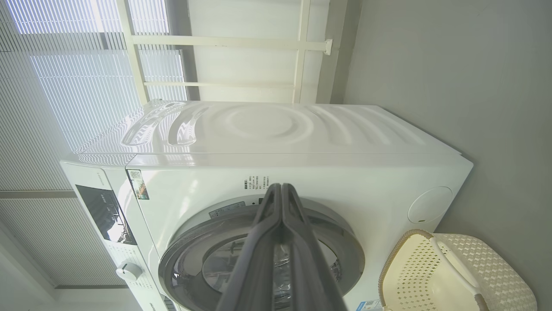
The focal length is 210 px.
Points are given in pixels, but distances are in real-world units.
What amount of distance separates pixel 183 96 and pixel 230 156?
1104mm

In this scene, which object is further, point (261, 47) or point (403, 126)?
point (261, 47)

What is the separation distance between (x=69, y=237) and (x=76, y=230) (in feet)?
0.403

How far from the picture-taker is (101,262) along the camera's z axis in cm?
196.7

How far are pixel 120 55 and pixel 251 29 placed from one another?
0.752 m

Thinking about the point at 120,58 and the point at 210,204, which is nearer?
the point at 210,204

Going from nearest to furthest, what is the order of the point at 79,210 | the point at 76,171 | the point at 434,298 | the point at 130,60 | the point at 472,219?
the point at 76,171, the point at 472,219, the point at 434,298, the point at 130,60, the point at 79,210

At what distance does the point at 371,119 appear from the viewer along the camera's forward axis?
0.649 meters

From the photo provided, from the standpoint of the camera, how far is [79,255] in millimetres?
1896

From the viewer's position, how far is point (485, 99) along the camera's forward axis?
1.370 feet

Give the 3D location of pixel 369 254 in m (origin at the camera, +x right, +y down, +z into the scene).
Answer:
(0.247, 0.211, 0.545)

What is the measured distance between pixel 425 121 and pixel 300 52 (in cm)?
78.0

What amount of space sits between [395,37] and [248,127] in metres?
0.609

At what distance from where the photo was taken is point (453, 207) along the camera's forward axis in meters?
0.493

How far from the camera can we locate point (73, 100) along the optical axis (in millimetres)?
1264

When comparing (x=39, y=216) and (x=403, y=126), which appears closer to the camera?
(x=403, y=126)

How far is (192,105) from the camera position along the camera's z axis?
26.72 inches

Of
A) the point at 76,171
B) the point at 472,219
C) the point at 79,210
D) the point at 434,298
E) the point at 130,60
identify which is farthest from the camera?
the point at 79,210

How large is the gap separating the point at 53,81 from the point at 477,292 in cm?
199.0

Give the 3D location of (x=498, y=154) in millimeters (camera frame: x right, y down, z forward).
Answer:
(443, -36, 397)

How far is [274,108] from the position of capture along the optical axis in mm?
698

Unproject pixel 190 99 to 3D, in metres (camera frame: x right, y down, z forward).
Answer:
(-0.519, -0.455, 1.315)

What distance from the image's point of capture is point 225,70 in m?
1.242
